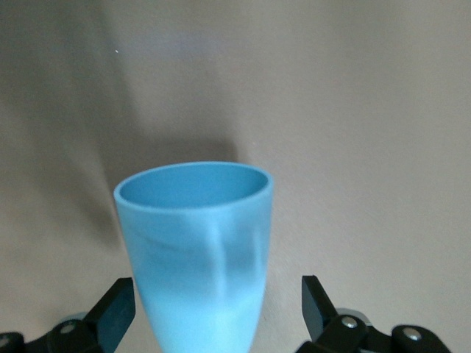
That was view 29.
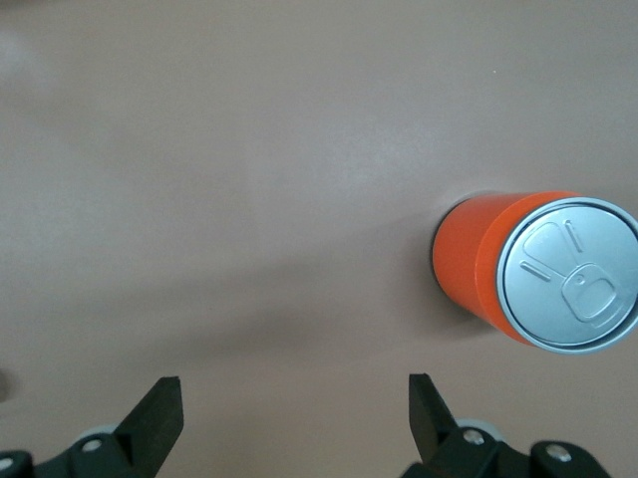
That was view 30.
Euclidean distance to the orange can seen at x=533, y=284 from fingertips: 328 millimetres.
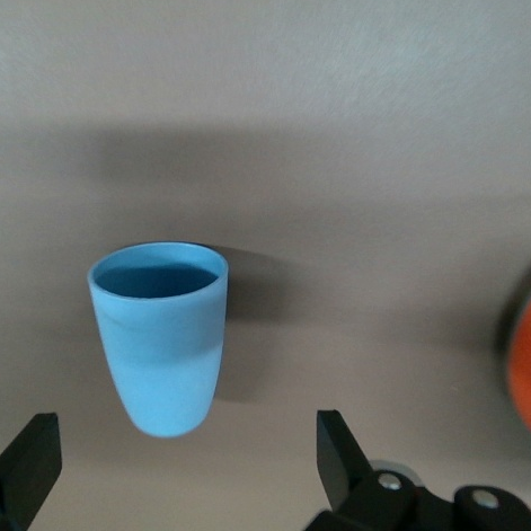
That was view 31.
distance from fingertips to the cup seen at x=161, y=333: 71 millimetres.
